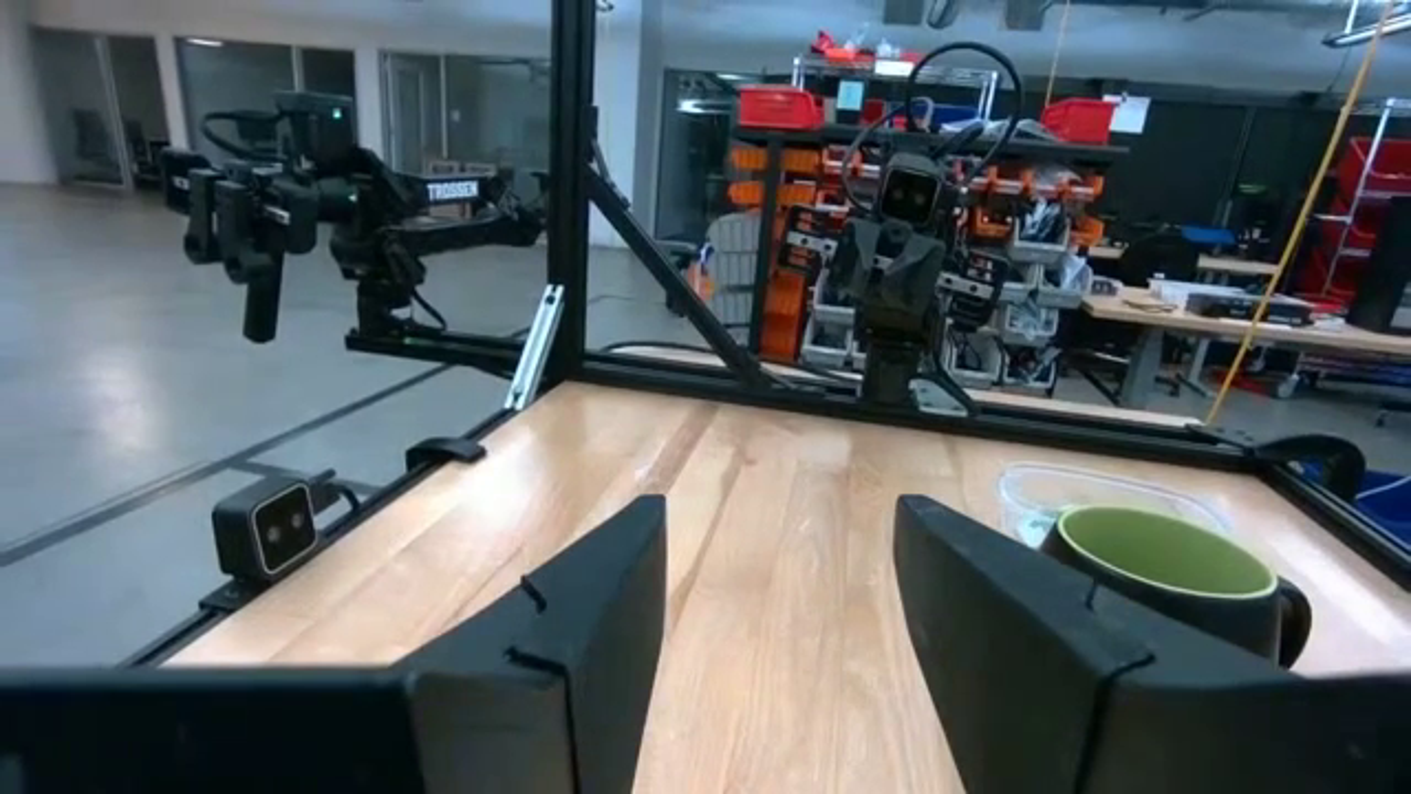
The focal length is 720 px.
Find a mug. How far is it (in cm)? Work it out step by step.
Pixel: (1154, 559)
Opposite edges: (1060, 517), (1310, 627)
Size in the image = √((1310 - 1060)² + (627 - 517)²) = 273 px
Physical size ≈ 12.1 cm
Depth = focal length × physical size / size in the image = 720 × 12.1 / 273 = 31.9 cm
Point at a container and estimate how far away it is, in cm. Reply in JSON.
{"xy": [1046, 488], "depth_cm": 62.8}
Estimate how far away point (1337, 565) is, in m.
0.535
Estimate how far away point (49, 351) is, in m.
3.148
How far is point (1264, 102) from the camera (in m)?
3.897
